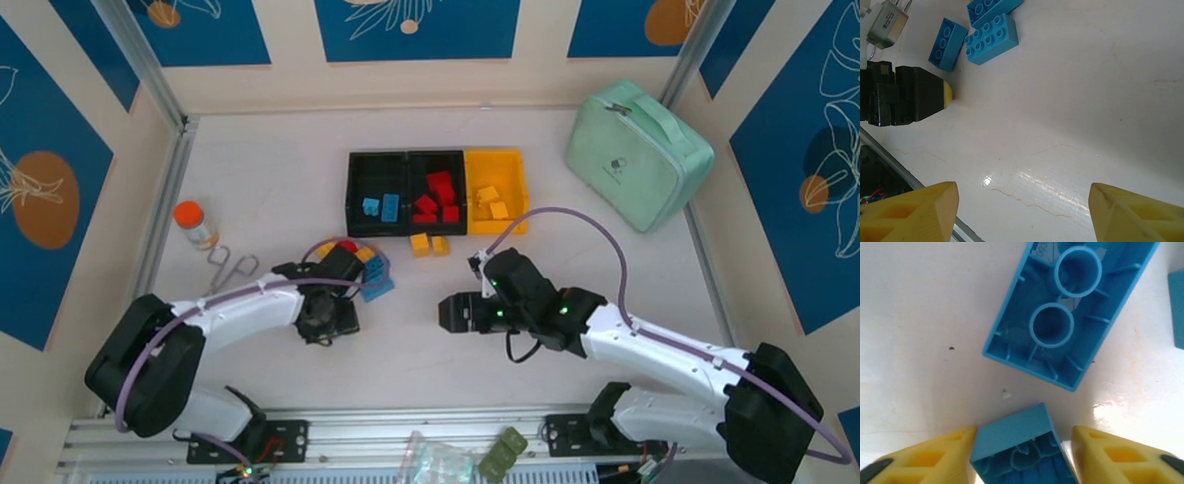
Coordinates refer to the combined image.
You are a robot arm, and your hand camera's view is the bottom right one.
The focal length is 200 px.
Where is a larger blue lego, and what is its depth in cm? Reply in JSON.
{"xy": [1067, 318], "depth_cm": 6.2}
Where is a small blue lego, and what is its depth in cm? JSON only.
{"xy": [1011, 436], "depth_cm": 7.6}
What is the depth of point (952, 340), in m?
0.079
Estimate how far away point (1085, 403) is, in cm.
9.1
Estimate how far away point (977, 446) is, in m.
0.080
